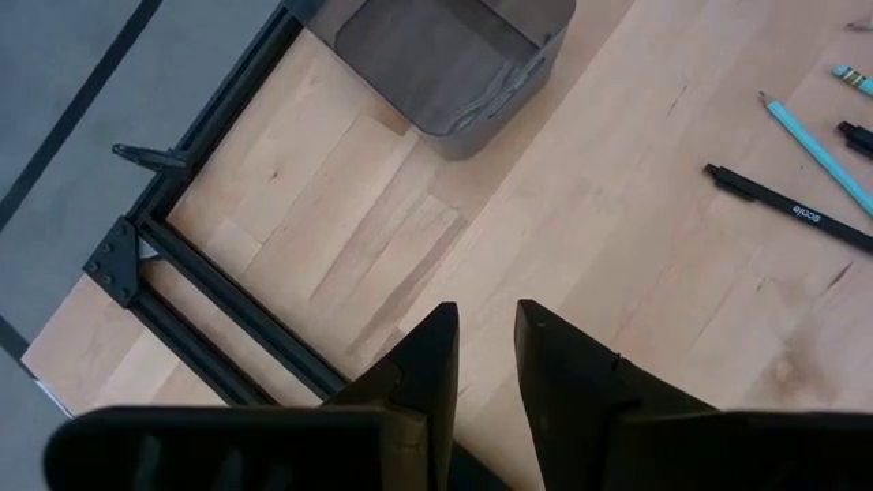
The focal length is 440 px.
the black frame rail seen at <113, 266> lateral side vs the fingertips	Left
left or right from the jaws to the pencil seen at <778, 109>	Right
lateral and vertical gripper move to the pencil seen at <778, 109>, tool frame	Right 9.5 inches; up 1.7 inches
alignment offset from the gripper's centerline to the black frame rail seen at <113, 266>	Left 11.7 inches; down 3.5 inches
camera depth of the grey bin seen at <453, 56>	14.9 inches
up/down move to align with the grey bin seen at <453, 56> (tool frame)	Up 3.2 inches
